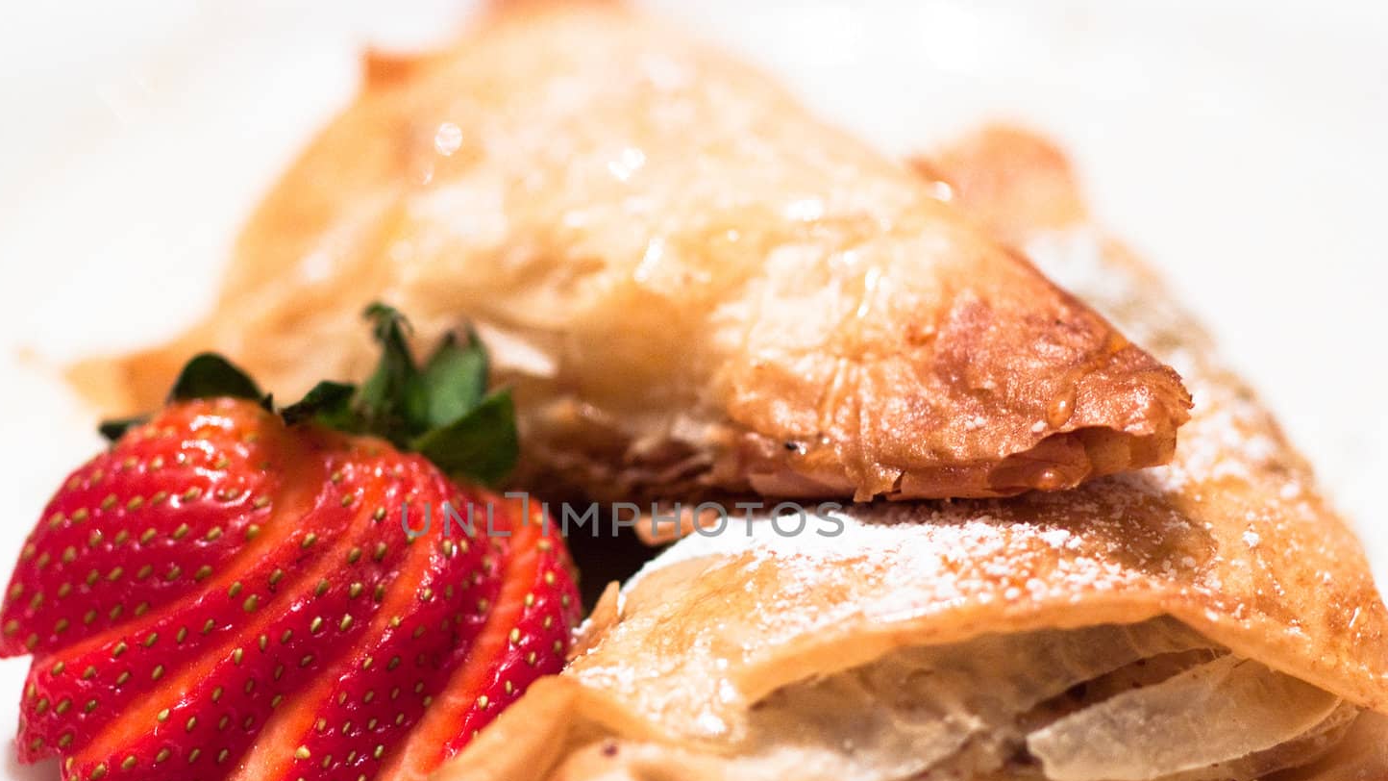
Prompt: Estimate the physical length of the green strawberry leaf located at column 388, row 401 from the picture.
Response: Lengthwise, the green strawberry leaf located at column 388, row 401 comes in at around 31 mm.

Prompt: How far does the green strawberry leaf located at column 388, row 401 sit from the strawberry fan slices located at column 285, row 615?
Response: A string stretched from the strawberry fan slices located at column 285, row 615 to the green strawberry leaf located at column 388, row 401 would measure 24 mm.

